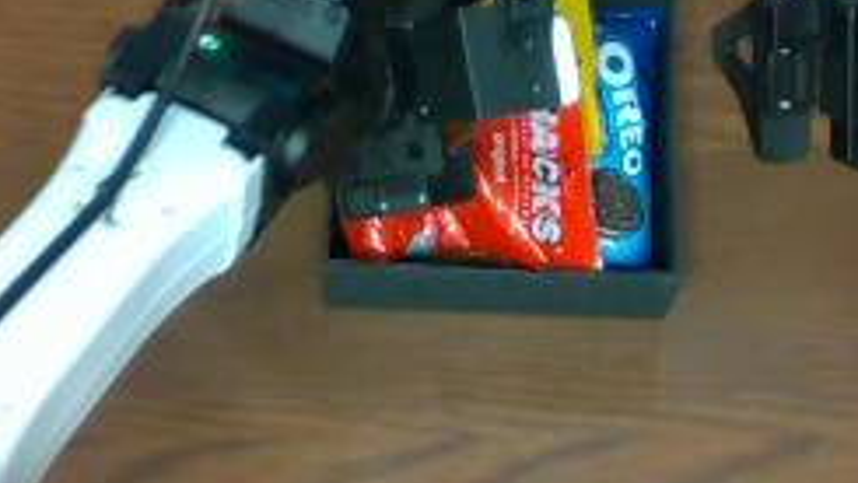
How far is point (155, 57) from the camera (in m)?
0.57
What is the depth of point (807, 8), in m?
0.59
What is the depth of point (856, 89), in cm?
58.2
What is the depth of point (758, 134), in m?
0.61
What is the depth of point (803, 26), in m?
0.59
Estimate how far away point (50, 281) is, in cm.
49.7
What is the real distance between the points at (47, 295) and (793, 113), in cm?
28.7
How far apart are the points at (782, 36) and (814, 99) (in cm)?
3.0
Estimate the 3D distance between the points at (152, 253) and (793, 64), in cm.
24.6
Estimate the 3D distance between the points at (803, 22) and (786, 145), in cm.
4.9
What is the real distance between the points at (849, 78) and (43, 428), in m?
0.31
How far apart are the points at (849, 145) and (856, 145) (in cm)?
0.3
